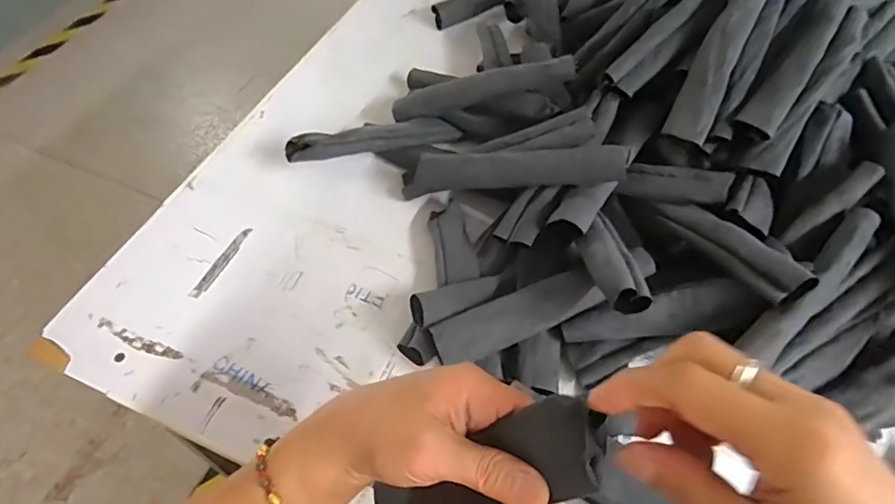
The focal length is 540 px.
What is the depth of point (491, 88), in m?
0.536
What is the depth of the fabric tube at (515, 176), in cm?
48.4
